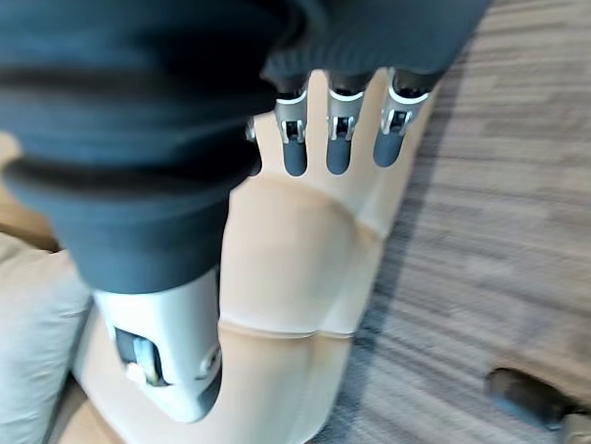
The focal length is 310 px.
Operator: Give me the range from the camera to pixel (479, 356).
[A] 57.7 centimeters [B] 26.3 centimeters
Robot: A
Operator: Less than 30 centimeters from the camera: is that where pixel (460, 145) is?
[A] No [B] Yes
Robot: A
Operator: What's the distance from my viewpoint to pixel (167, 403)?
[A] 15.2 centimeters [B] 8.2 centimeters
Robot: B
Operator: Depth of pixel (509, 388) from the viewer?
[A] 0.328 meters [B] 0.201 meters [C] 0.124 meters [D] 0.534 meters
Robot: D
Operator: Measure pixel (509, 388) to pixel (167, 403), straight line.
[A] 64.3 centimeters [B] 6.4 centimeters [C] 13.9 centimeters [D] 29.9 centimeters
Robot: A
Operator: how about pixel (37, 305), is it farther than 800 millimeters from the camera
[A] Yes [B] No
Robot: B
